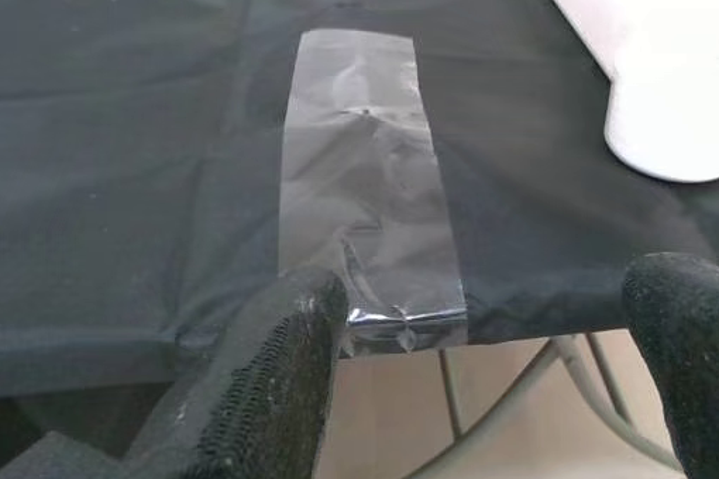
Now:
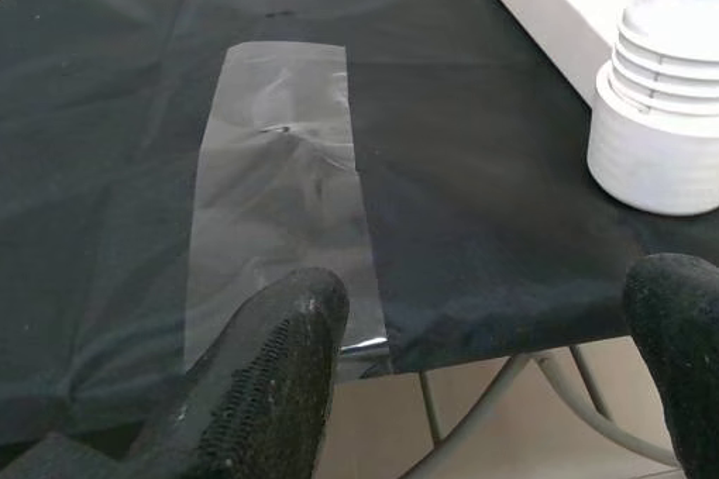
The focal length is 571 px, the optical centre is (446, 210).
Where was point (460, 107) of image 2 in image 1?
[527, 100]
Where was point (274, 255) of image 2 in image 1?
[358, 227]
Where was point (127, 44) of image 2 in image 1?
[205, 26]
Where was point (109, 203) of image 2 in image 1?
[200, 171]
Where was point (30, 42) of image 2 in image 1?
[113, 21]
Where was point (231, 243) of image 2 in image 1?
[317, 213]
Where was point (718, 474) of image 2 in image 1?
on the gripper
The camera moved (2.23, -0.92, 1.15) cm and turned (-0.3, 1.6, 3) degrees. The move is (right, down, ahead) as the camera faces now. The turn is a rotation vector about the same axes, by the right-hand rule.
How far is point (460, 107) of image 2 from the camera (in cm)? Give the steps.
Match in image 1: (527, 100)
Lens distortion: small
Without the rotation = (527, 100) rotated by (0.3, -1.6, -3) degrees = (505, 94)
Shift in x = 505 - 460 = 45 px
Pixels from centre = 505 - 446 = 59 px
Depth = (focal length × move right - pixels from centre × move ahead) / shift = (571 × 2.23 - 59 × 1.15) / 45 = (1273.33 - 67.85) / 45 = 1205.48 / 45 = 26.8 cm
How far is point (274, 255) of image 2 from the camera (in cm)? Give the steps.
Match in image 1: (358, 227)
Lens distortion: small
Without the rotation = (358, 227) rotated by (0.3, -1.6, -3) degrees = (343, 229)
Shift in x = 343 - 274 = 69 px
Pixels from centre = 343 - 446 = -103 px
Depth = (focal length × move right - pixels from centre × move ahead) / shift = (571 × 2.23 - (-103) × 1.15) / 69 = (1273.33 - (-118.45)) / 69 = 1391.78 / 69 = 20.2 cm
